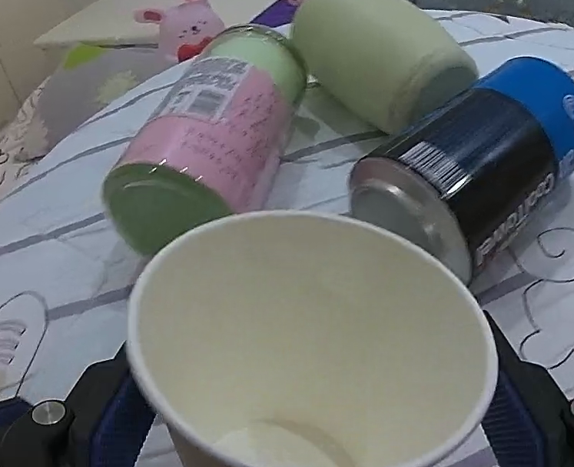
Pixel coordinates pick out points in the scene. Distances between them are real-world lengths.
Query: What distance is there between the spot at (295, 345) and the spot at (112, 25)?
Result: Measured point to point, the spot at (295, 345) and the spot at (112, 25) are 1417 mm apart.
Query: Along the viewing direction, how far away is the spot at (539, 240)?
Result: The spot at (539, 240) is at a depth of 198 mm.
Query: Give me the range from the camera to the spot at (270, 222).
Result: In camera coordinates, the spot at (270, 222) has a depth of 111 mm.
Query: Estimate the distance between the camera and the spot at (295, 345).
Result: The camera sees the spot at (295, 345) at a depth of 121 mm.
